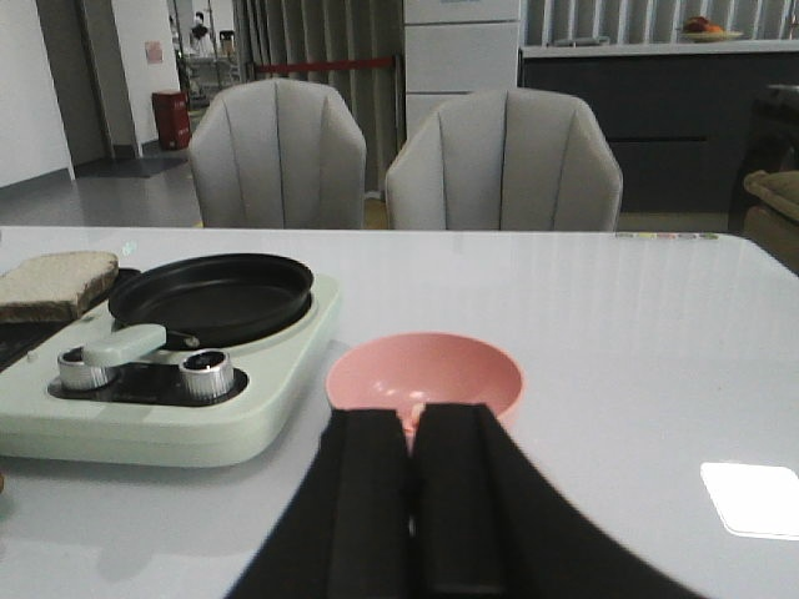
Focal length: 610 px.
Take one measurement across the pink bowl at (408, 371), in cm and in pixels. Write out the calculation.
Physical size ≈ 13.1 cm
Edges: (328, 396), (520, 371)
Size in the image = sqrt((520 - 328)^2 + (396 - 371)^2) = 194 px
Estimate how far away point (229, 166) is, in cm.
173.9
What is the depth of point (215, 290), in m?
0.571
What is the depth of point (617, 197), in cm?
117.8
